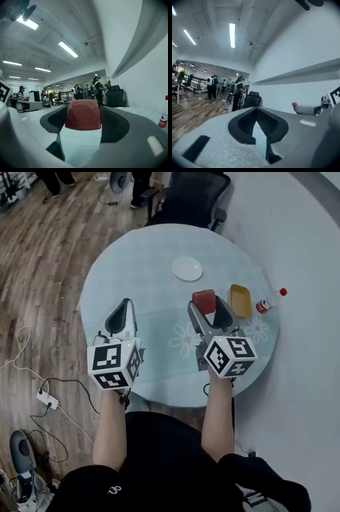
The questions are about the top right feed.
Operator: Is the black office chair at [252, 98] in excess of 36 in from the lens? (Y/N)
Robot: Y
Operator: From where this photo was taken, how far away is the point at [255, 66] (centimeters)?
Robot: The point at [255, 66] sits about 315.0 cm away.
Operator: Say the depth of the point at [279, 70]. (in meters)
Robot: It's 0.968 m away.
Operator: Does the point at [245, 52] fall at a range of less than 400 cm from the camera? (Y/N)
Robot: Y
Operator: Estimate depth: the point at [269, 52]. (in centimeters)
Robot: The depth is 154.6 cm.
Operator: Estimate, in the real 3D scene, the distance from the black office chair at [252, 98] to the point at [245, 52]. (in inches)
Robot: Looks like 108.4 in.
